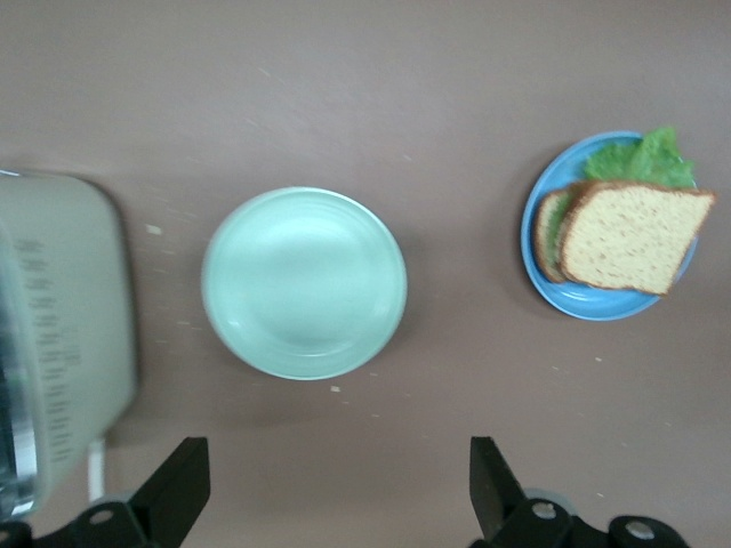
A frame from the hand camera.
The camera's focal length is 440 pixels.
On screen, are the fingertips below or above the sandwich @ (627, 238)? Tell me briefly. In the picture, the fingertips are below the sandwich @ (627, 238).
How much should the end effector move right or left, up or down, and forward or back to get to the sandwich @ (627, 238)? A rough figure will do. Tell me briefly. 27 cm to the right, 8 cm up and 28 cm forward in the hand's frame.
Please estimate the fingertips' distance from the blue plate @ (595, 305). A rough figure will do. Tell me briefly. 43 cm away.
